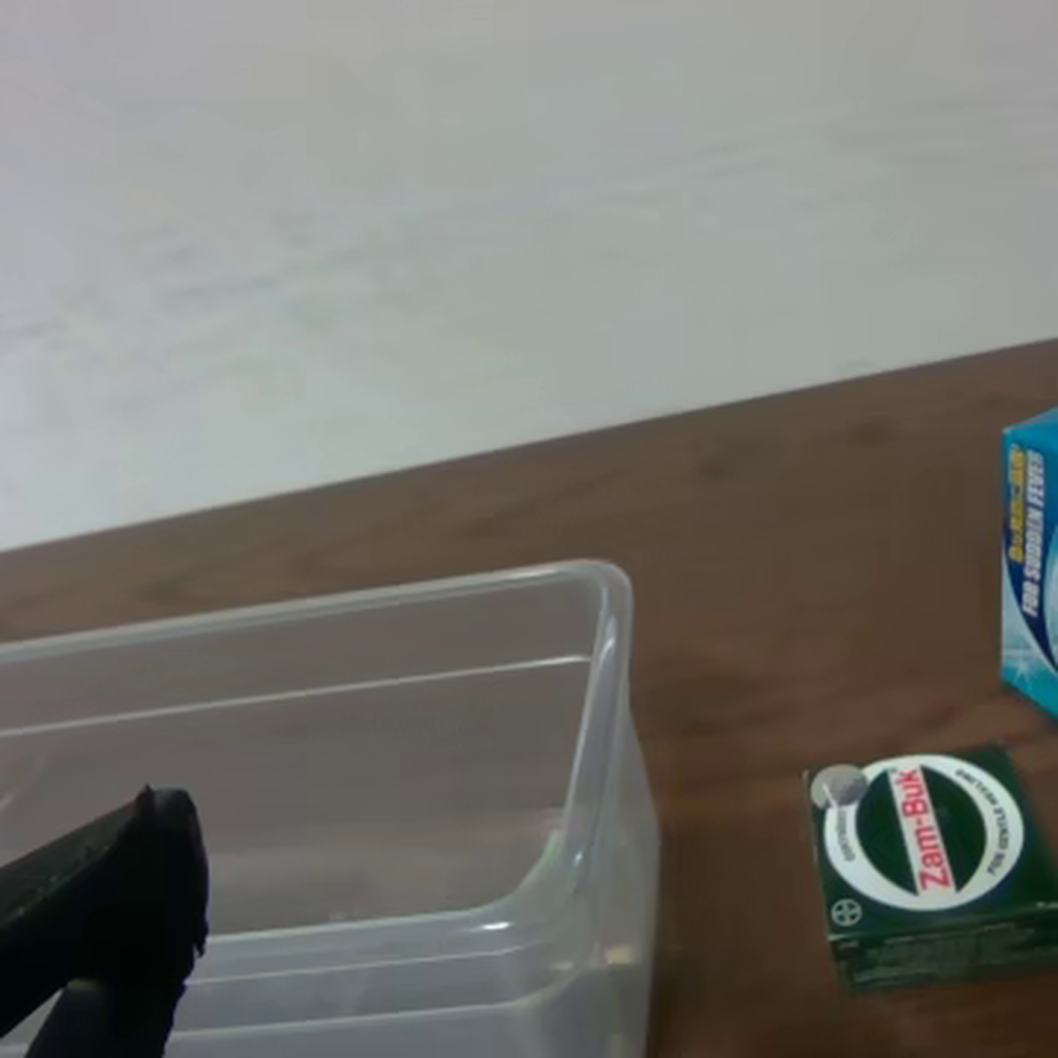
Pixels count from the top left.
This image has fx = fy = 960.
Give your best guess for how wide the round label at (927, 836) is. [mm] 55 mm
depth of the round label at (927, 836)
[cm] 26.9 cm
